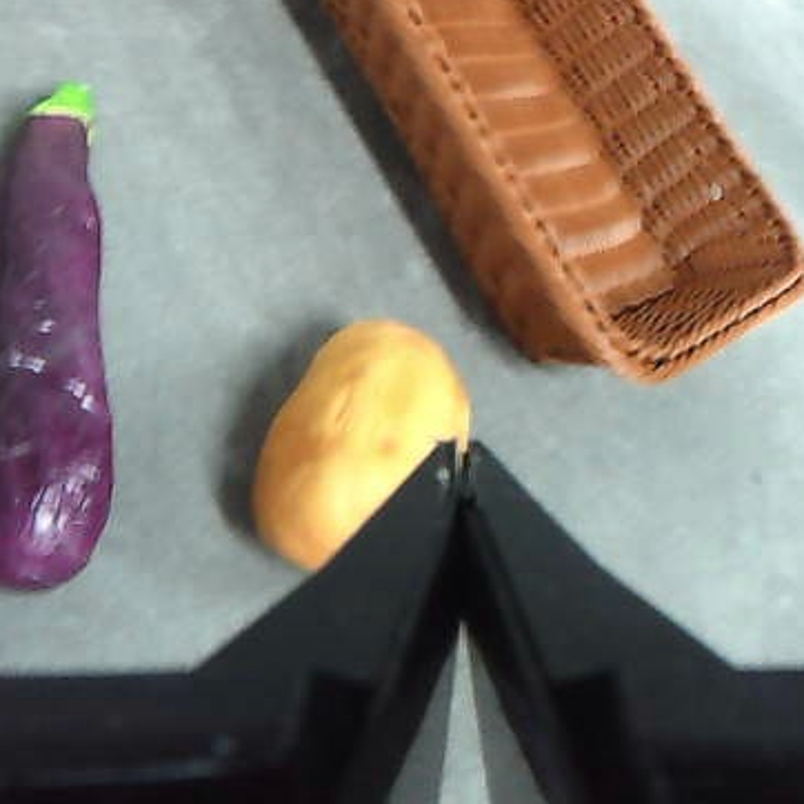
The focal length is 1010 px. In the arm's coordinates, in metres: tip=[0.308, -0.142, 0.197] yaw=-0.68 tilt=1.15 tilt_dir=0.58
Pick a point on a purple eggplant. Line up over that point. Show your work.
Purple eggplant: at (34, 458)
Spot straight below the gripper: (44, 783)
Offset right in the image ~ -0.030 m
Offset up in the image ~ 0.058 m
Image right, in the arm's axes = (cos(yaw), sin(yaw)) = (cos(-0.68), sin(-0.68)) = (0.778, -0.629)
Image up, in the arm's axes = (-sin(yaw), cos(yaw)) = (0.629, 0.778)
Move = offset right * image right + offset up * image up = -0.030 * (0.778, -0.629) + 0.058 * (0.629, 0.778) = (0.013, 0.064) m
Goal = tip + move = (0.308, -0.142) + (0.013, 0.064) = (0.321, -0.078) m
Distance to move = sqrt(0.013**2 + 0.064**2) = 0.065 m
Lined up to begin with (within 0.02 m)? 0.065 >= 0.02, so no
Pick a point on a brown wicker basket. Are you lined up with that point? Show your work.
Brown wicker basket: at (627, 243)
Spot straight below the gripper: (44, 783)
Offset right in the image ~ 0.218 m
Offset up in the image ~ 0.276 m
Image right, in the arm's axes = (cos(yaw), sin(yaw)) = (cos(-0.68), sin(-0.68)) = (0.778, -0.629)
Image up, in the arm's axes = (-sin(yaw), cos(yaw)) = (0.629, 0.778)
Move = offset right * image right + offset up * image up = 0.218 * (0.778, -0.629) + 0.276 * (0.629, 0.778) = (0.343, 0.078) m
Goal = tip + move = (0.308, -0.142) + (0.343, 0.078) = (0.651, -0.064) m
Distance to move = sqrt(0.343**2 + 0.078**2) = 0.352 m
Lined up (within 0.02 m)? 0.352 >= 0.02, so no
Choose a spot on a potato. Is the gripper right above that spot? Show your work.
Potato: at (380, 394)
Spot straight below the gripper: (44, 783)
Offset right in the image ~ 0.057 m
Offset up in the image ~ 0.103 m
Image right, in the arm's axes = (cos(yaw), sin(yaw)) = (cos(-0.68), sin(-0.68)) = (0.778, -0.629)
Image up, in the arm's axes = (-sin(yaw), cos(yaw)) = (0.629, 0.778)
Move = offset right * image right + offset up * image up = 0.057 * (0.778, -0.629) + 0.103 * (0.629, 0.778) = (0.109, 0.044) m
Goal = tip + move = (0.308, -0.142) + (0.109, 0.044) = (0.417, -0.098) m
Distance to move = sqrt(0.109**2 + 0.044**2) = 0.118 m
Lined up (within 0.02 m)? 0.118 >= 0.02, so no
